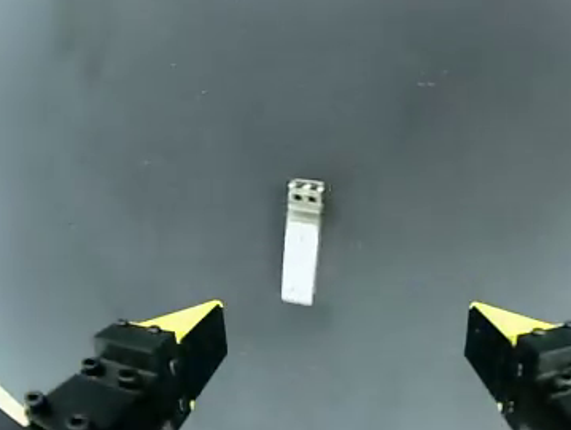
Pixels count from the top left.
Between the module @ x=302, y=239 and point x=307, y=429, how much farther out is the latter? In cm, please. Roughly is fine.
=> about 3 centimeters
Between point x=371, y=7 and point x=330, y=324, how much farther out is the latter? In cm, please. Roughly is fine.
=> about 3 centimeters
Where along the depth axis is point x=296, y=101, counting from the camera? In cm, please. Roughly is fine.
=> about 15 centimeters
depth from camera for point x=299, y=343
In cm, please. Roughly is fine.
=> about 17 centimeters
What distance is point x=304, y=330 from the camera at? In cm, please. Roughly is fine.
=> about 16 centimeters
